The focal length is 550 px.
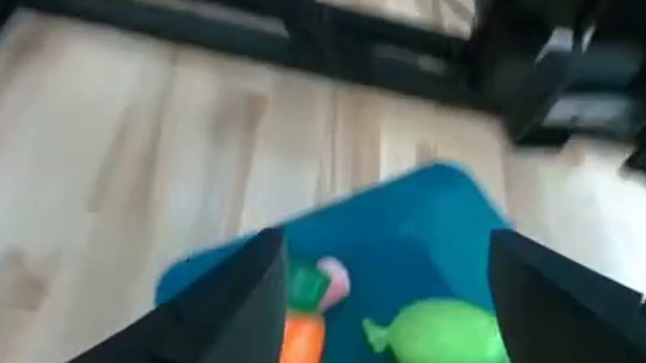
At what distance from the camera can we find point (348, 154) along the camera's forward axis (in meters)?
0.39

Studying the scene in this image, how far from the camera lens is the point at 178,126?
1.226ft

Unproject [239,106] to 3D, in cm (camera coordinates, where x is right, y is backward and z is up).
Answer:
(-5.8, -39.5, 5.4)

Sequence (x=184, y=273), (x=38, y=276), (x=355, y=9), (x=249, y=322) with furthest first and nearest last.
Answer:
1. (x=355, y=9)
2. (x=38, y=276)
3. (x=184, y=273)
4. (x=249, y=322)

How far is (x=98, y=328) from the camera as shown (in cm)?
29.2

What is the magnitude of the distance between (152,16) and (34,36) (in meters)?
0.08

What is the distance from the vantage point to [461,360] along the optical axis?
276mm

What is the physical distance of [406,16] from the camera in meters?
0.50

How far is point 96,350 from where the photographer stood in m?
0.06

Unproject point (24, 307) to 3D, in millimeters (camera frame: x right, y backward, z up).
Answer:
(-151, -290, -64)

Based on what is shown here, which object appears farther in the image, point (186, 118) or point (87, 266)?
point (186, 118)

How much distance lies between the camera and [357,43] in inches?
16.43

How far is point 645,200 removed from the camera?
16.82 inches

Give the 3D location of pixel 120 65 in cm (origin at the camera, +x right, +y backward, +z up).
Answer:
(-14.2, -39.2, 8.2)

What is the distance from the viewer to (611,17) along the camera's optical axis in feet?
0.85

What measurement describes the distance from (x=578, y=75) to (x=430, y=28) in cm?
26.8

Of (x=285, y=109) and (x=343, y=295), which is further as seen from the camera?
(x=285, y=109)

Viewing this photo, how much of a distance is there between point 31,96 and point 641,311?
1.237 ft

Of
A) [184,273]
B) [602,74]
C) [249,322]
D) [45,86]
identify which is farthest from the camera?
[45,86]

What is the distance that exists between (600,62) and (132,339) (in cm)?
20.3

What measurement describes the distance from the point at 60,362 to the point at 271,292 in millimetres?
239

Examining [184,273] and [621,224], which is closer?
[184,273]

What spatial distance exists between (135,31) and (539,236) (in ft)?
1.07
